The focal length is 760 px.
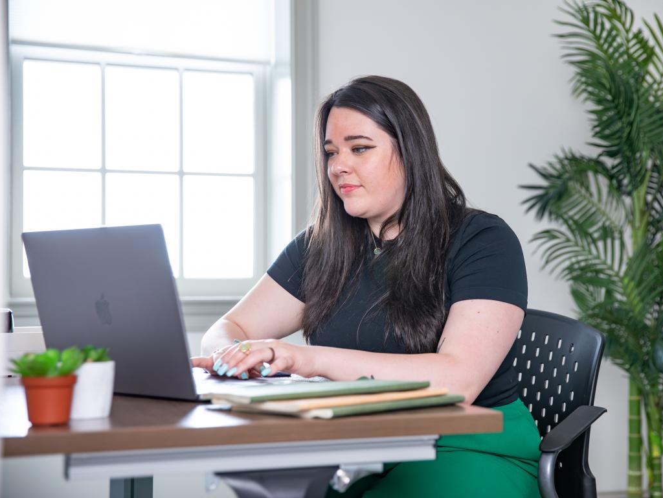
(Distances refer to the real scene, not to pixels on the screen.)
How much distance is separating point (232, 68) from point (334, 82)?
0.44 meters

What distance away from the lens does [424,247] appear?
1.74 m

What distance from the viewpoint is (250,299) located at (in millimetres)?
2004

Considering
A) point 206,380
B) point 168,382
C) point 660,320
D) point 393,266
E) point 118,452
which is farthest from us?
point 660,320

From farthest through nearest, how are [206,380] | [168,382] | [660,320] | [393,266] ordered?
[660,320] > [393,266] > [206,380] > [168,382]

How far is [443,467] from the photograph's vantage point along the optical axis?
1350 mm

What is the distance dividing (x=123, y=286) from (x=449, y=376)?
0.59 meters

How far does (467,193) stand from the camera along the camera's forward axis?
332cm

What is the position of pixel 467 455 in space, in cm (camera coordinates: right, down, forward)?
(25, 38, 138)

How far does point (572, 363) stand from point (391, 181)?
0.59 meters

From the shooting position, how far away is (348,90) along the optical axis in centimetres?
186

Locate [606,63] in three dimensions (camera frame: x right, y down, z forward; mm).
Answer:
(1093, -735, 3010)

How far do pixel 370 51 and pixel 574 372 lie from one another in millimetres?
1907

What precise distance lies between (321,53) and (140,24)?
2.39 feet

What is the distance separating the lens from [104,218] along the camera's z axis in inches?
119

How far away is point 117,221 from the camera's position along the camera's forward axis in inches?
120

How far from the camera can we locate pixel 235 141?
3195mm

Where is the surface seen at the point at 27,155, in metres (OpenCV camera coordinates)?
(-1.18, -0.36, 2.94)

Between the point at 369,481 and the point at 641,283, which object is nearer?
the point at 369,481

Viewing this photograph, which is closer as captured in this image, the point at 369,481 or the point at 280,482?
the point at 280,482

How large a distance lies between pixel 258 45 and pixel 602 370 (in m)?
2.11

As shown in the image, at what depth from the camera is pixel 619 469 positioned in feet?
11.3

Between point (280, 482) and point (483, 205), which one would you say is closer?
point (280, 482)
